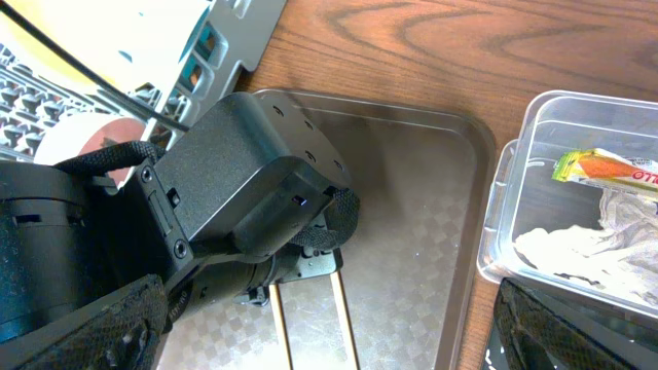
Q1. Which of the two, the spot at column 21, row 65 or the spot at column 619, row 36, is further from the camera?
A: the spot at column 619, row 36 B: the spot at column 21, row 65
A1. B

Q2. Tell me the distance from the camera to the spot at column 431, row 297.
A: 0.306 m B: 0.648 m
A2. A

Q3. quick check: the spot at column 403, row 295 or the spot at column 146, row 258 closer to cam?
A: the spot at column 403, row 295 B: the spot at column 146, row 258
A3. B

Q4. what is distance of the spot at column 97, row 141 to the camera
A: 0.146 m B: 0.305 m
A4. B

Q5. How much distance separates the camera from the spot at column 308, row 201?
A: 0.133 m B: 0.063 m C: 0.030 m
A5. A

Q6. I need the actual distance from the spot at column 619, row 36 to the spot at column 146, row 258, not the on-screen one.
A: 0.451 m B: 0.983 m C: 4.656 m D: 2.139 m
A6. A

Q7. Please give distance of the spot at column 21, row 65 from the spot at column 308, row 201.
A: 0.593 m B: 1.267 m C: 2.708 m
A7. A

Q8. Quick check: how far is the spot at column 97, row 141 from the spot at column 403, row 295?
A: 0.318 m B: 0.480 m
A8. A

